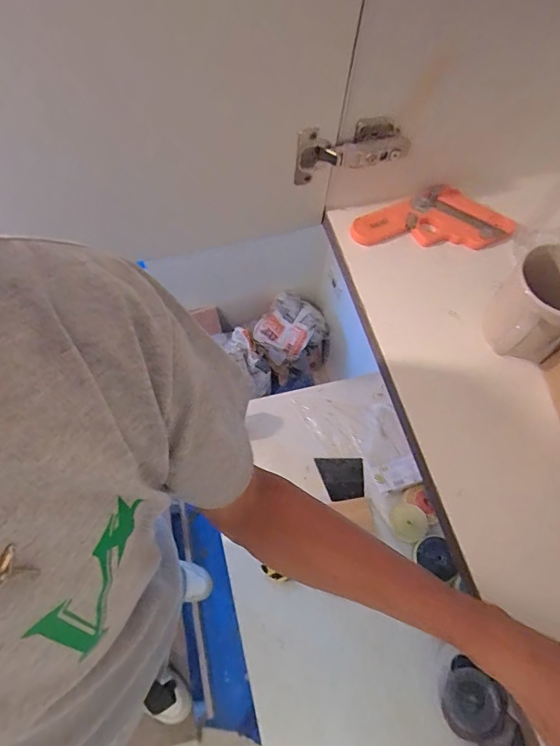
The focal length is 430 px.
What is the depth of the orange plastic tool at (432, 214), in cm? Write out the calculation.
Edges: (351, 223), (516, 230)
Actual span across the view ≈ 19.5 cm
Span in pixels = √((516 − 351)² + (230 − 223)²) = 165 px
Distance = focal length × actual span ÷ span in pixels = 430 × 19.5 ÷ 165 = 50.8 cm
